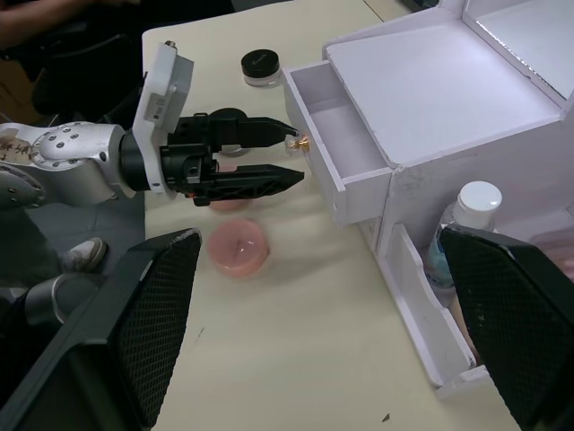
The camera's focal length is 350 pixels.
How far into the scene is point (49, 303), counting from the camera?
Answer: 41.6 cm.
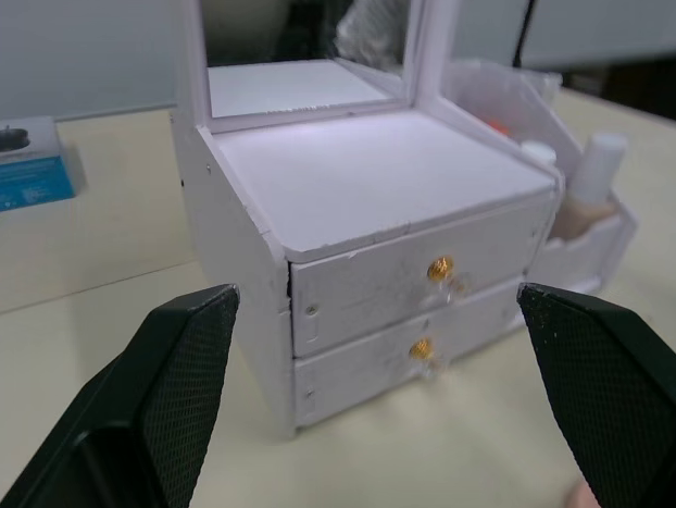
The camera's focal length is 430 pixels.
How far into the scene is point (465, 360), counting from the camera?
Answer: 26.2 cm.
